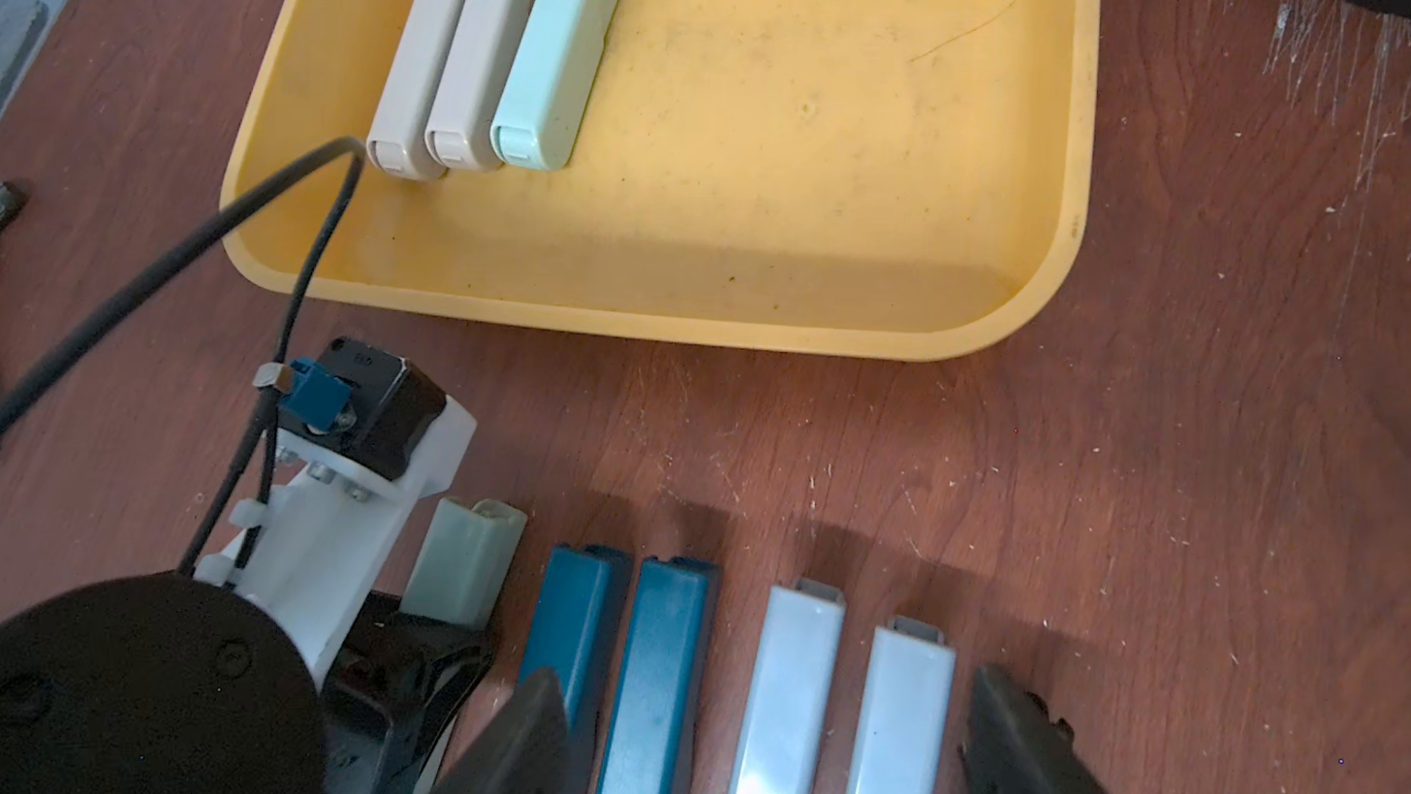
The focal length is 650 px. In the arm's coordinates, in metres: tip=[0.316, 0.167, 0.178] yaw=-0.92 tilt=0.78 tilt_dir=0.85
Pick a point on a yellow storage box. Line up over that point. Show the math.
Yellow storage box: at (1075, 99)
Going straight down, the gripper lands at: (865, 610)
Offset right in the picture ≈ 0.078 m
Offset up in the picture ≈ 0.150 m
Picture right, in the arm's axes = (cos(yaw), sin(yaw)) = (cos(-0.92), sin(-0.92)) = (0.606, -0.796)
Picture up, in the arm's axes = (-sin(yaw), cos(yaw)) = (0.796, 0.606)
Move = offset right × picture right + offset up × picture up = 0.078 × (0.606, -0.796) + 0.150 × (0.796, 0.606) = (0.167, 0.029) m
Goal = tip + move = (0.316, 0.167) + (0.167, 0.029) = (0.483, 0.196) m
Length of the move = √(0.167² + 0.029²) = 0.169 m
Already lined up (within 0.02 m)? 0.169 ≥ 0.02, so no
